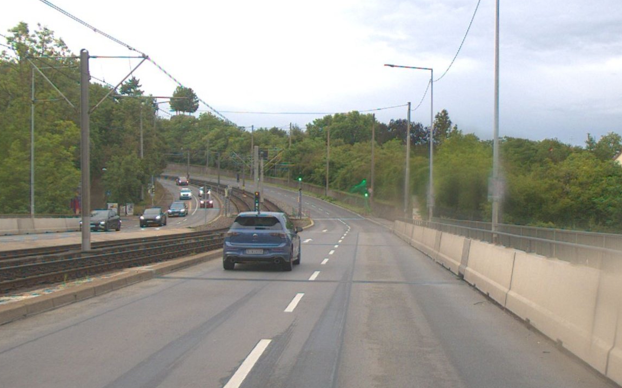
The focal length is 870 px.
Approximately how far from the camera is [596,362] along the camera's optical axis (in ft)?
28.4

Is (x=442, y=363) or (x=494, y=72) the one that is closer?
(x=442, y=363)

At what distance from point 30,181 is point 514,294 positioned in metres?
59.3

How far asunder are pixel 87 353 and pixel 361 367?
2.99 metres

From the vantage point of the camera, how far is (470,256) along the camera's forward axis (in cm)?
2014

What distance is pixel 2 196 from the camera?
6647 centimetres

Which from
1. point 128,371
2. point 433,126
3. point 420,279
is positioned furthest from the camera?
point 433,126

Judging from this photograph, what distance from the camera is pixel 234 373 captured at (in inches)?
329

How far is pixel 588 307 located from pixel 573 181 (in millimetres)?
65558

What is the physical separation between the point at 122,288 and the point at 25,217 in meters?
45.8

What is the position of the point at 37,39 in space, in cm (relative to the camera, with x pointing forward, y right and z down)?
(7251, -2207, -1188)

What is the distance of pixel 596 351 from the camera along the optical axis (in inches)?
342

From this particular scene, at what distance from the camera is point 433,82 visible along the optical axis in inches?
2313

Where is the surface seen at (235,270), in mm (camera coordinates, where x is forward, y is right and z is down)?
(22942, -1945, 1899)

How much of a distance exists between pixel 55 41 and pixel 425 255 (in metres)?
51.1

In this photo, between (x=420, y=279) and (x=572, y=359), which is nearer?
(x=572, y=359)

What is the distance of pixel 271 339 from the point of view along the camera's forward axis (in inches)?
420

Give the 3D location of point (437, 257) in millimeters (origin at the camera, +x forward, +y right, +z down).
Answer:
(27613, 4048, 1947)

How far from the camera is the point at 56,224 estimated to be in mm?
59617

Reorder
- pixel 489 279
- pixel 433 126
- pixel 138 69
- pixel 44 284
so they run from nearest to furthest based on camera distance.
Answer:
pixel 489 279, pixel 44 284, pixel 138 69, pixel 433 126

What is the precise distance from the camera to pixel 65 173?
7101 centimetres

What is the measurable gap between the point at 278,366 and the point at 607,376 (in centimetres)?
324

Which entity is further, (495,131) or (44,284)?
(495,131)
